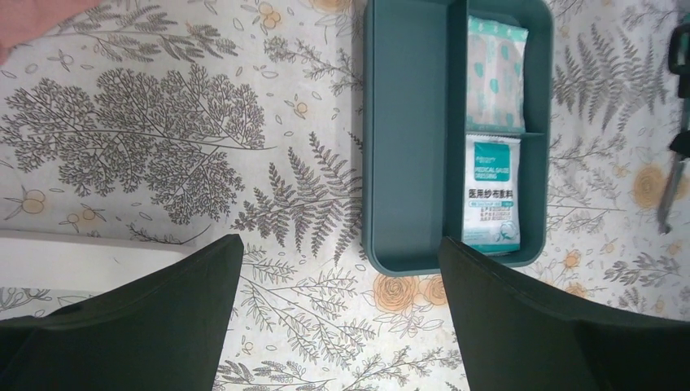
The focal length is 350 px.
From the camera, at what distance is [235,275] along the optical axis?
0.461ft

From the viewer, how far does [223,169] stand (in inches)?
9.59

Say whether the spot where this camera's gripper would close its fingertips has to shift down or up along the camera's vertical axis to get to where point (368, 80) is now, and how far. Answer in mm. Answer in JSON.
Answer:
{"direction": "up", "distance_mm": 104}

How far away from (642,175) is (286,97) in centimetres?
36.1

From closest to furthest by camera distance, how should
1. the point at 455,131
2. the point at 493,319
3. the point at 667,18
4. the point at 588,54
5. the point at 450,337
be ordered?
the point at 493,319
the point at 455,131
the point at 450,337
the point at 588,54
the point at 667,18

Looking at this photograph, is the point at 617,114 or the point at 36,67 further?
the point at 617,114

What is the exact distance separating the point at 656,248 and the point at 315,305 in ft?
1.19

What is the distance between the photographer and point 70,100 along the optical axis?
8.53 inches

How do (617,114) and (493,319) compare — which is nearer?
(493,319)

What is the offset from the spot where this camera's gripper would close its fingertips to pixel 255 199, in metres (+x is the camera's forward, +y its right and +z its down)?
(0.102, -0.063, -0.019)

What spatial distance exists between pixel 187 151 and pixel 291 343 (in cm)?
15.9

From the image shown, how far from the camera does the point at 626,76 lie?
0.34 m

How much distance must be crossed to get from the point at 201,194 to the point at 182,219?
0.070 ft

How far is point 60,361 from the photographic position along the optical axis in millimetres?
55

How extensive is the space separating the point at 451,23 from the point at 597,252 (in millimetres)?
260

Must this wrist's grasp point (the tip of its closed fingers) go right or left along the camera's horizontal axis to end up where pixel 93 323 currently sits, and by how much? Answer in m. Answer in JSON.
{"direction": "left", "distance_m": 0.043}

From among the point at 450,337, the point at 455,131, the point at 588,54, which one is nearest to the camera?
the point at 455,131

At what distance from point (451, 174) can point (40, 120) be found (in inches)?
11.19

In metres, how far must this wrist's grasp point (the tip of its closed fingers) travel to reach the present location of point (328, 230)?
0.12

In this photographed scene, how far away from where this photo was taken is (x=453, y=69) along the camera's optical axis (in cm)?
27.9

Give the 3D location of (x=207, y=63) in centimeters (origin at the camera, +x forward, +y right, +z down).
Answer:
(23.6, -9.5, -9.3)

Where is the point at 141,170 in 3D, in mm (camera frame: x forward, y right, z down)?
(230, -136, -19)

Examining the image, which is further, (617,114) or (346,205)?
(617,114)

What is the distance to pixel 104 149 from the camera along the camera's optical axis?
22.3 centimetres

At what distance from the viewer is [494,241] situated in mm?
295

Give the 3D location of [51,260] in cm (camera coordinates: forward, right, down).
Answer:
(20.4, -17.4, 3.6)

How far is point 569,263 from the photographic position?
13.09 inches
